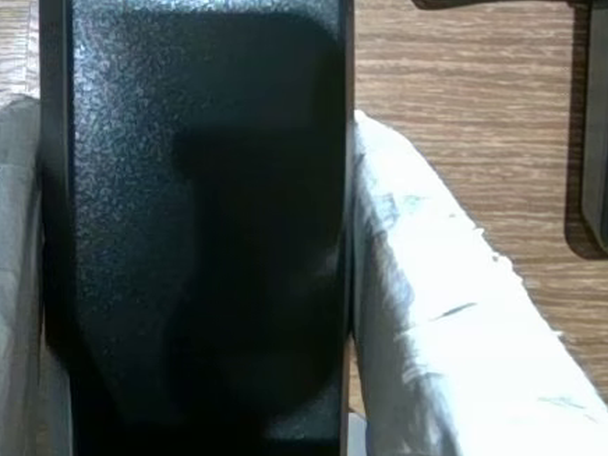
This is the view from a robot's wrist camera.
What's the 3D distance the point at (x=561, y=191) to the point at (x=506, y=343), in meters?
The 3D distance between the point at (x=561, y=191) and the point at (x=506, y=343) comes to 0.245 meters.

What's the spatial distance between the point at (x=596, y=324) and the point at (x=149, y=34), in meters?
The point at (x=596, y=324) and the point at (x=149, y=34) sit about 0.265 meters from each other.

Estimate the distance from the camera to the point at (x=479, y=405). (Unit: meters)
The distance from the camera to the point at (x=479, y=405) is 0.071 meters.

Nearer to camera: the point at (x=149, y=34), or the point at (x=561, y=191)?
Depth-wise, of the point at (x=149, y=34) and the point at (x=561, y=191), the nearer is the point at (x=149, y=34).

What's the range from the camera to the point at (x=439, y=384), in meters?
The point at (x=439, y=384) has a depth from the camera of 0.073 meters.

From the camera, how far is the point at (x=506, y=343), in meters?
The camera is separated from the point at (x=506, y=343) by 0.077 meters.

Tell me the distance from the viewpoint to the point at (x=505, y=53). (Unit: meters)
The camera is separated from the point at (x=505, y=53) by 0.304 meters.

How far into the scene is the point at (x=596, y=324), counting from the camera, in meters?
The camera is separated from the point at (x=596, y=324) by 0.323 meters.

